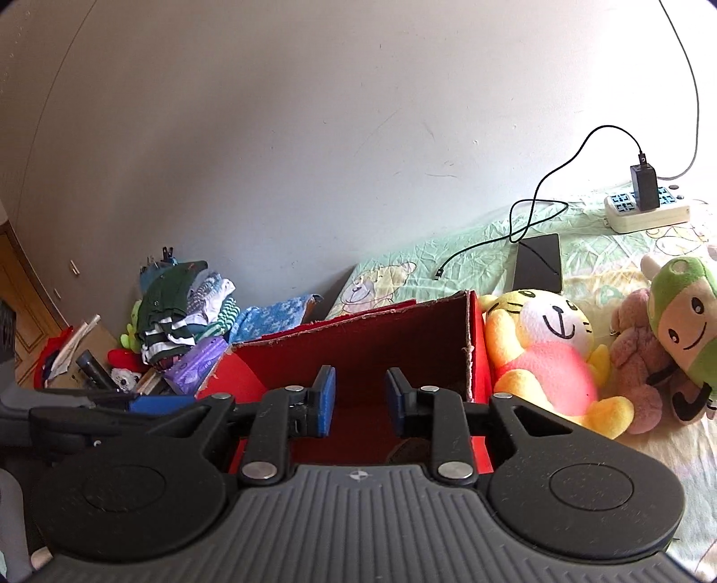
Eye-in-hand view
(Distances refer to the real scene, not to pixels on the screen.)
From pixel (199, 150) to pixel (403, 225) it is 541 mm.
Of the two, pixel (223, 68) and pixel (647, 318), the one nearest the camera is pixel (647, 318).
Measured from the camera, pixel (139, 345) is 721 mm away.
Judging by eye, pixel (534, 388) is 192 mm from the camera.
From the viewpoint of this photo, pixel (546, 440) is 61 mm away.
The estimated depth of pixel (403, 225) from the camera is 699 mm.
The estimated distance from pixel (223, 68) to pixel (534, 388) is 810 mm.
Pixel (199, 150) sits 720 mm from the camera.
